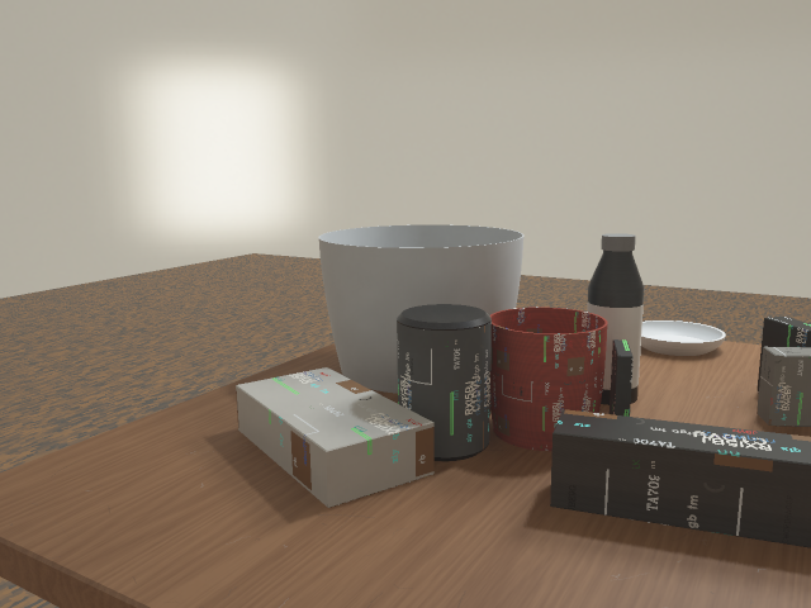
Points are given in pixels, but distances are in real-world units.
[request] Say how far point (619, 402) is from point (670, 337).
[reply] 0.36 m.
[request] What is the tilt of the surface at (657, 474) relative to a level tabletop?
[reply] 90°.
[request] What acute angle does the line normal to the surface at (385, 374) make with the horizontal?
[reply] 12°.
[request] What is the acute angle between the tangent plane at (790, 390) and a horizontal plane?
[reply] 90°.
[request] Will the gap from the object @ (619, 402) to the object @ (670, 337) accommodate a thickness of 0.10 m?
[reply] Yes.
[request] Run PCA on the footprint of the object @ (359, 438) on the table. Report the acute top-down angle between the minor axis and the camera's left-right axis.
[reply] 34°.
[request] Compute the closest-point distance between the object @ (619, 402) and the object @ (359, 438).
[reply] 0.15 m.
